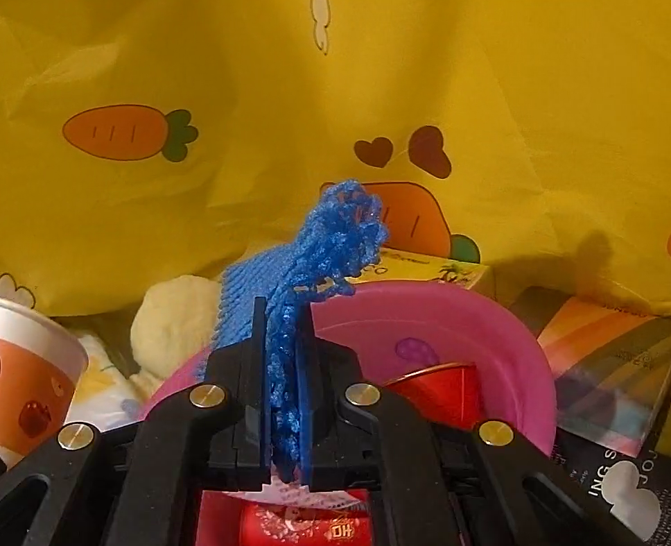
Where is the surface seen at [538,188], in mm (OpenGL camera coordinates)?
(158, 59, -299)

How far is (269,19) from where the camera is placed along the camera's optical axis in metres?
0.391

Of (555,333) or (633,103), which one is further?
(555,333)

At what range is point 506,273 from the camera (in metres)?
0.373

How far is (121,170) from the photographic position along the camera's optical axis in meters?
0.492

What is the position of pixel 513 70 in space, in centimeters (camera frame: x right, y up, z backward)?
(12.8, 13.3, -25.4)

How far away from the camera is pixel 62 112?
42.3cm

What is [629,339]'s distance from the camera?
25.6 cm

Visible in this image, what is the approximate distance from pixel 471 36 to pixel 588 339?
233mm

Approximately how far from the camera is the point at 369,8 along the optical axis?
286 mm

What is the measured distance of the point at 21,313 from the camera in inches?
5.63

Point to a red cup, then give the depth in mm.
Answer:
(442, 379), 239 mm

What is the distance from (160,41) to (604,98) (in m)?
0.473

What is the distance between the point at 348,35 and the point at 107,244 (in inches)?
15.44

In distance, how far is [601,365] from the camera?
0.253 m

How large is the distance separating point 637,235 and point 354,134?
0.255 metres

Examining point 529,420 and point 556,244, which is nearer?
point 529,420

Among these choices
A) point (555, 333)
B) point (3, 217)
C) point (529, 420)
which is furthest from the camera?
point (3, 217)
